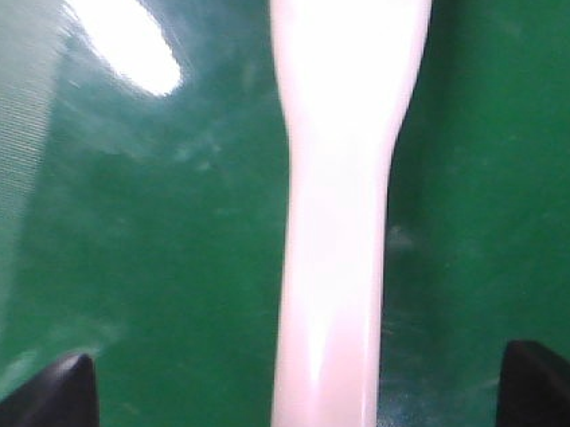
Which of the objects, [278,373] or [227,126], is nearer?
[278,373]

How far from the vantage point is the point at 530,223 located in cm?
21.9

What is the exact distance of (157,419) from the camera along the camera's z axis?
0.783ft

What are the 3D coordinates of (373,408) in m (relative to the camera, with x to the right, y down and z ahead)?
(0.021, 0.046, 0.156)

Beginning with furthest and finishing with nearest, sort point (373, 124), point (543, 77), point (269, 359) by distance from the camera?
point (269, 359) → point (543, 77) → point (373, 124)

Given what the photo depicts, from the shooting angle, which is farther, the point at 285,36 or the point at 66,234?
the point at 66,234

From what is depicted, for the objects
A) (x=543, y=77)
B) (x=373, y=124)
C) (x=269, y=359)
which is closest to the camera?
(x=373, y=124)

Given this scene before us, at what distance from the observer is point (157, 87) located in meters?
0.217

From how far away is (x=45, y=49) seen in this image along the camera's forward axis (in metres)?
0.217

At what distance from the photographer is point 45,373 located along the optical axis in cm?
10.7

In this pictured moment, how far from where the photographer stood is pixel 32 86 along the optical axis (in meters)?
0.219

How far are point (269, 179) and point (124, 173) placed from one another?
0.159 ft

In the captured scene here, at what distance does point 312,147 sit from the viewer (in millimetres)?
160

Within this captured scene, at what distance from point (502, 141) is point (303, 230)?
8.9cm

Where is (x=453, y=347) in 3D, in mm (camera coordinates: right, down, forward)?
(58, 46, 229)

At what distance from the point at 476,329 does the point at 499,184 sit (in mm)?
50

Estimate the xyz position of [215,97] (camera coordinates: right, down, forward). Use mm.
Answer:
(-22, -38, 217)

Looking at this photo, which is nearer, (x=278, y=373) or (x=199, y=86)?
(x=278, y=373)

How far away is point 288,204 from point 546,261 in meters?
0.088

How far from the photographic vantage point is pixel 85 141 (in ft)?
0.725

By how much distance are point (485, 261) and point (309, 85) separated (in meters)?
0.099

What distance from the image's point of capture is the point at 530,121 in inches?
8.42
